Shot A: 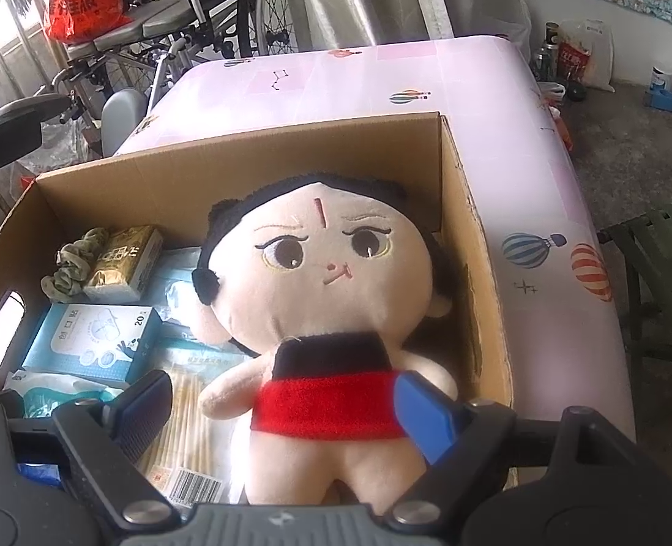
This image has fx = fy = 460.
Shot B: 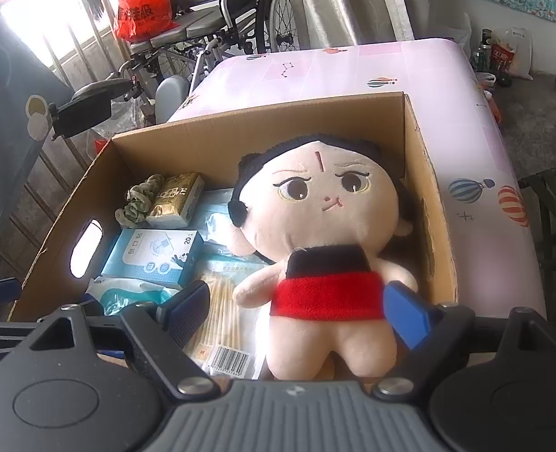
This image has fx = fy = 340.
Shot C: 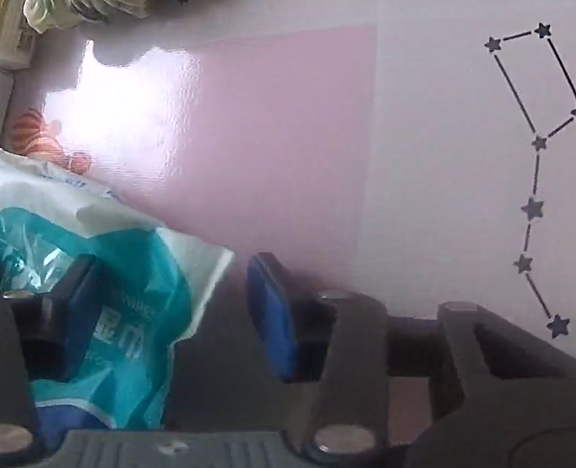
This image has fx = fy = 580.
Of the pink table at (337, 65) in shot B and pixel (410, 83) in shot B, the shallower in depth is pixel (410, 83) in shot B.
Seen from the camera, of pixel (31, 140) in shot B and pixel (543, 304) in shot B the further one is pixel (31, 140) in shot B.
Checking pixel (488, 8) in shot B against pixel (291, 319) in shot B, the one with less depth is pixel (291, 319) in shot B.
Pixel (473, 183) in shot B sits forty-three centimetres from the camera.
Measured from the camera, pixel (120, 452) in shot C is six centimetres away.
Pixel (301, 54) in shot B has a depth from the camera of ninety centimetres.
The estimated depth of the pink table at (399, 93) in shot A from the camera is seventy-three centimetres.
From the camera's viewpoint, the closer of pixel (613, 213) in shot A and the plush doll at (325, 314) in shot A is the plush doll at (325, 314) in shot A.
